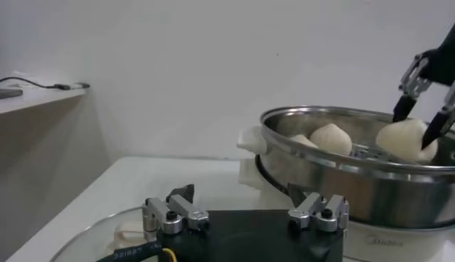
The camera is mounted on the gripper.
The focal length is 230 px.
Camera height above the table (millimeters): 316
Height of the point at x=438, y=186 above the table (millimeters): 204
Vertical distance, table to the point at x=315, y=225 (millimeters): 226
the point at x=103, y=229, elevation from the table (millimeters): 0
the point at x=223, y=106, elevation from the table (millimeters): 168
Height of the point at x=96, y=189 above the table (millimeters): 0
